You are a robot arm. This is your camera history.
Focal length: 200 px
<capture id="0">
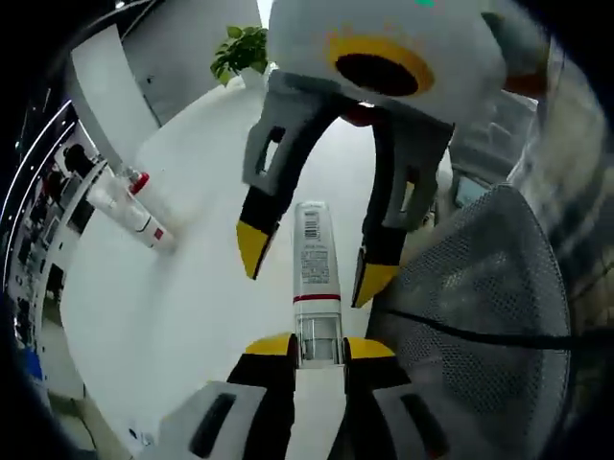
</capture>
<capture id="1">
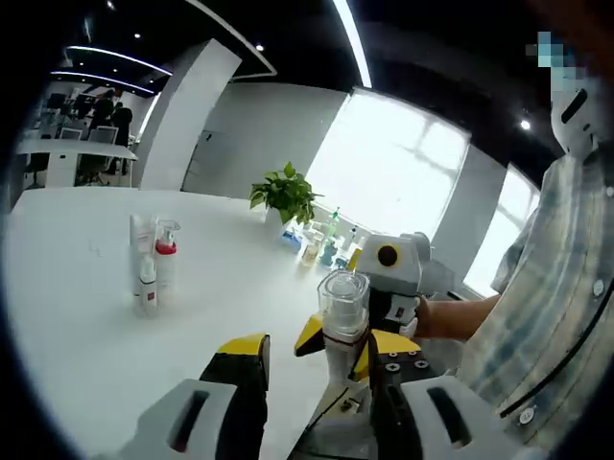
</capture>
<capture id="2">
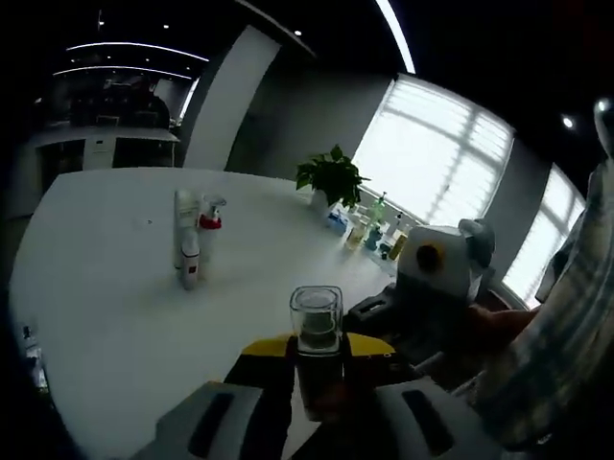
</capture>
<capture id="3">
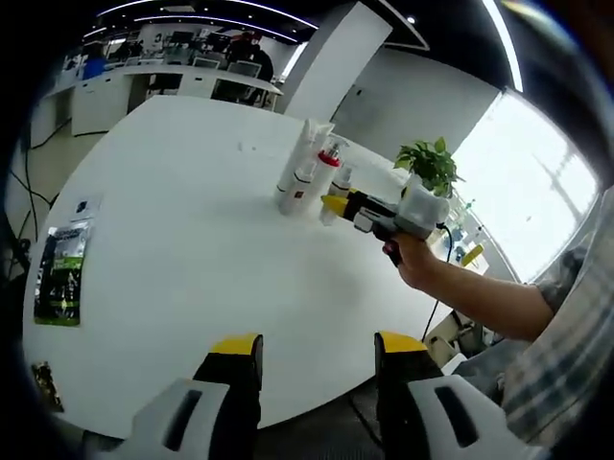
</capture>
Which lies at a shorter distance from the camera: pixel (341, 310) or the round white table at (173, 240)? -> The round white table at (173, 240)
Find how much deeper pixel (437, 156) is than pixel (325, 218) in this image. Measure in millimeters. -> 488 mm
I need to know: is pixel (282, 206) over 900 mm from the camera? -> No
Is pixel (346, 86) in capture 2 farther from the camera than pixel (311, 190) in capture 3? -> Yes
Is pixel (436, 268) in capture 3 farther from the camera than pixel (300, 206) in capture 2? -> No
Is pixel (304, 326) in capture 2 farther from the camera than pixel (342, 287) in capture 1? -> No
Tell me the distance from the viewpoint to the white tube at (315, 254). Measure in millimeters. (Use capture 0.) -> 123 mm
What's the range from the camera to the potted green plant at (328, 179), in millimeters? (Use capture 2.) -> 1012 mm
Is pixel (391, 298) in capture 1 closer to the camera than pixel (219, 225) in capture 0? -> Yes
